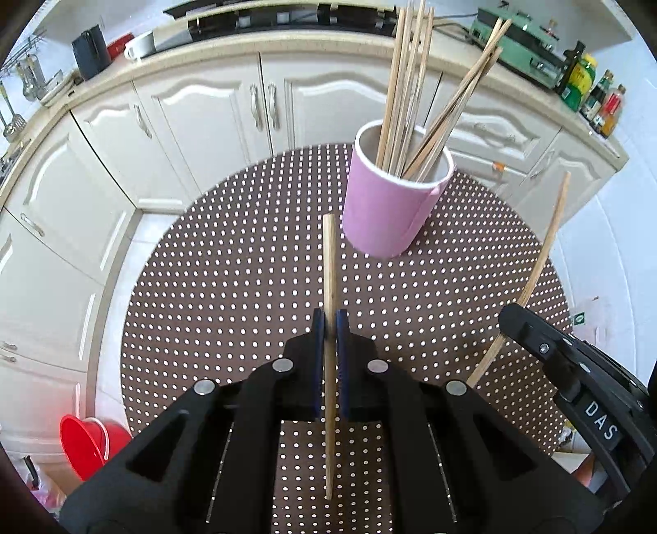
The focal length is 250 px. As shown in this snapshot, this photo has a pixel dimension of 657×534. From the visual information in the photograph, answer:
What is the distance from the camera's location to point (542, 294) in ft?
0.79

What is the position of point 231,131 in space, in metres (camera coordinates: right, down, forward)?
(-0.274, -0.342, 0.609)

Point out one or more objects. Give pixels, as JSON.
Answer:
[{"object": "pink cup", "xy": [388, 206]}, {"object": "red bucket", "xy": [87, 443]}]

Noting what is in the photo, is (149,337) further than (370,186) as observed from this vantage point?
Yes

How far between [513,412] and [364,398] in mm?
255

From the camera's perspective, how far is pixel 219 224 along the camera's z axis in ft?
0.87

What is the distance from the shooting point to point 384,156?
184mm

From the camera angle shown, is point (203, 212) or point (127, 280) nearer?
point (203, 212)

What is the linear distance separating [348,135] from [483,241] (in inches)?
18.22

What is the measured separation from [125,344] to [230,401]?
238 millimetres

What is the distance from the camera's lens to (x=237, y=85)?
47.4 centimetres

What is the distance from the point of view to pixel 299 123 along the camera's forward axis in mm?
580

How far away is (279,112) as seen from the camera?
0.55 m

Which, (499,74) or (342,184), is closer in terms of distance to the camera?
(342,184)

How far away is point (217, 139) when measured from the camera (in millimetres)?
633

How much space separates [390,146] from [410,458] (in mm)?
190

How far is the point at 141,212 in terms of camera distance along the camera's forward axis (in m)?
1.08

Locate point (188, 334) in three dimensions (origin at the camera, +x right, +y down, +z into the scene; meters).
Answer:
(-0.137, 0.078, 0.208)
